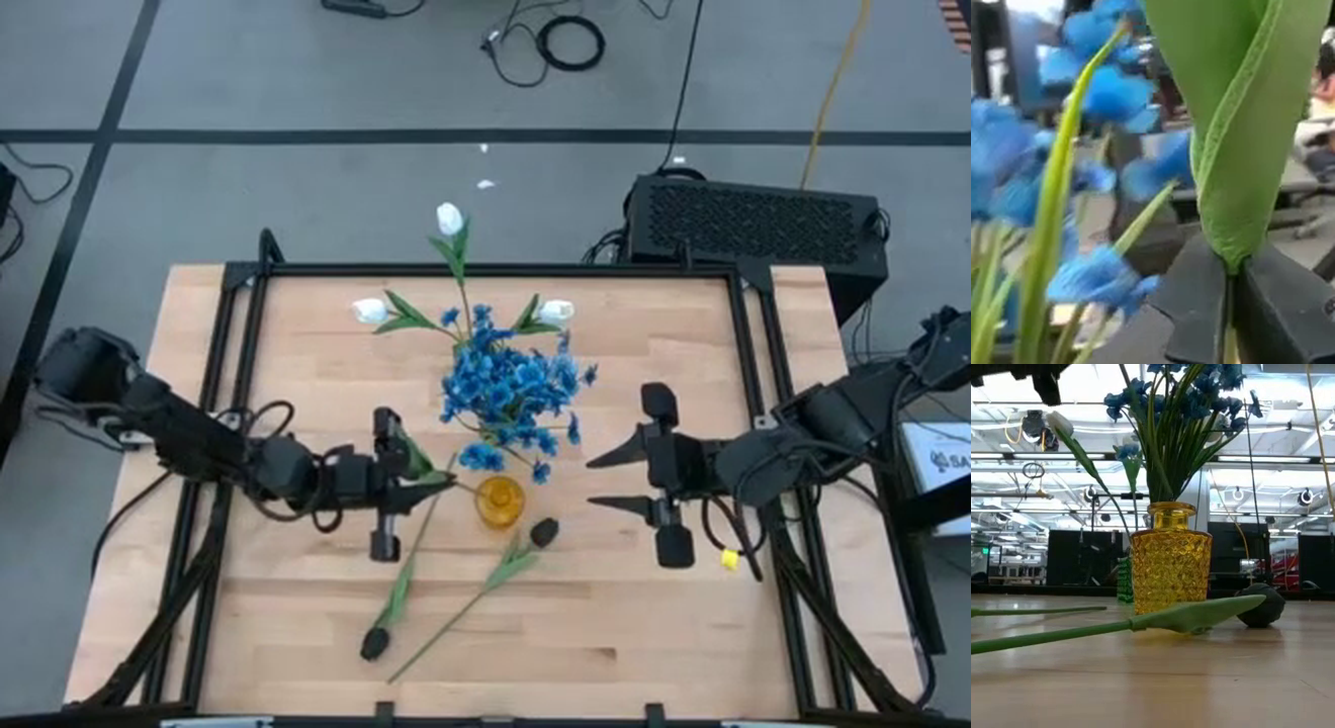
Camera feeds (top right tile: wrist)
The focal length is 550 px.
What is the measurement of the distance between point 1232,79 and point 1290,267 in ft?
0.104

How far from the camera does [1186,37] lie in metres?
0.089

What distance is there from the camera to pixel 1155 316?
0.071m

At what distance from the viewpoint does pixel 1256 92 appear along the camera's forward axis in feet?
0.289

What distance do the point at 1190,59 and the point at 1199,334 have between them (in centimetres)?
4.6

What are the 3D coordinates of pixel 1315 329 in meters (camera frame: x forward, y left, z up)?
(0.066, -0.020, -0.018)

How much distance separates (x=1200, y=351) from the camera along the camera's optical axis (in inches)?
2.46

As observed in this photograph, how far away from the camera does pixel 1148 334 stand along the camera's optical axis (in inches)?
2.62

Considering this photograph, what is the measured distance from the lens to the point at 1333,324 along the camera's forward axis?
6.7cm

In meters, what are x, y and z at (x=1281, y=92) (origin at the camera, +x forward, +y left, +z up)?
(0.090, -0.021, 0.015)

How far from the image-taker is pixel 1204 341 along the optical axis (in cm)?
6.5

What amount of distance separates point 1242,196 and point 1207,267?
1.5cm

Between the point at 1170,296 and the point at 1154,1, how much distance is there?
4.7 cm

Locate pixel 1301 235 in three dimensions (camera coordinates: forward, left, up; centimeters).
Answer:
(378.3, -104.6, -37.0)

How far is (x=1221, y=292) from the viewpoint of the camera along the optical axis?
7.9 cm

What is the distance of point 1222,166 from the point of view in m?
0.092
